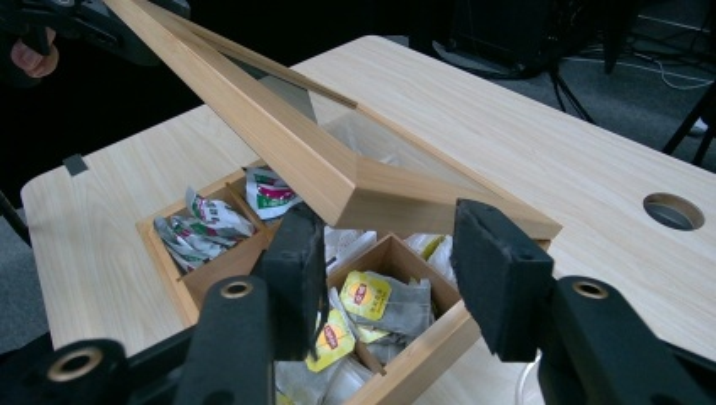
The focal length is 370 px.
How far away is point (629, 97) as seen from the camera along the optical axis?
5.112 feet

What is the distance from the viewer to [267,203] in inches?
12.53

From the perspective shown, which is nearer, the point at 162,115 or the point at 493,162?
the point at 493,162

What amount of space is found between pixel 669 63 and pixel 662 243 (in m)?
1.942

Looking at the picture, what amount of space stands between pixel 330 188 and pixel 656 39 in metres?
2.453

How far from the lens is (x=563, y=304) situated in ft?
0.202

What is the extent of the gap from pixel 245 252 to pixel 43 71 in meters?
0.190

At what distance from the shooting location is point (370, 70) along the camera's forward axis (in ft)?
1.958

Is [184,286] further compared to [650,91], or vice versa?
[650,91]

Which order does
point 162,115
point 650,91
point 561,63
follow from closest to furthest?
point 162,115 < point 650,91 < point 561,63

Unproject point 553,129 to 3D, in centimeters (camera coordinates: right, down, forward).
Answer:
(24.7, -9.2, 46.1)

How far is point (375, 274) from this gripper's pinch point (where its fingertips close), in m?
0.157

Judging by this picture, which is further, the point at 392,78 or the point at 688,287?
the point at 392,78

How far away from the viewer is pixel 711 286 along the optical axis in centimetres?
30.3

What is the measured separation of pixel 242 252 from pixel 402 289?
124 mm

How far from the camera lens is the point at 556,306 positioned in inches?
2.53

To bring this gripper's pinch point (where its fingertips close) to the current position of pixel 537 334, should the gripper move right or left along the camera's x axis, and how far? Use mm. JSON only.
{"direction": "right", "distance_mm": 26}

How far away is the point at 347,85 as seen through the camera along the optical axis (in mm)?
571

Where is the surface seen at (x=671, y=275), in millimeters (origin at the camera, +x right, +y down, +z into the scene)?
(268, 63, 311)

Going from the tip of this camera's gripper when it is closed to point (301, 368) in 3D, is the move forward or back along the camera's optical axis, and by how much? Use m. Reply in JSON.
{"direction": "forward", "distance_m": 0.110}

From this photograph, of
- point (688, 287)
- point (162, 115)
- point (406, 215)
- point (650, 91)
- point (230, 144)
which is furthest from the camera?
point (650, 91)

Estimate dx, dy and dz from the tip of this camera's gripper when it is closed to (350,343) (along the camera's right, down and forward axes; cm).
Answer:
(-1.3, 7.6, 10.1)

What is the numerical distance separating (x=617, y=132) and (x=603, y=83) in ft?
1.237

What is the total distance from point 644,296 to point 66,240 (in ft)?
1.838

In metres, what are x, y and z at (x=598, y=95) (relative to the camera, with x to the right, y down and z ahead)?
(1.049, -0.464, 1.583)

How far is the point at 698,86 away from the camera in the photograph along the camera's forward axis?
1.566m

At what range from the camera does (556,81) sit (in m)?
1.654
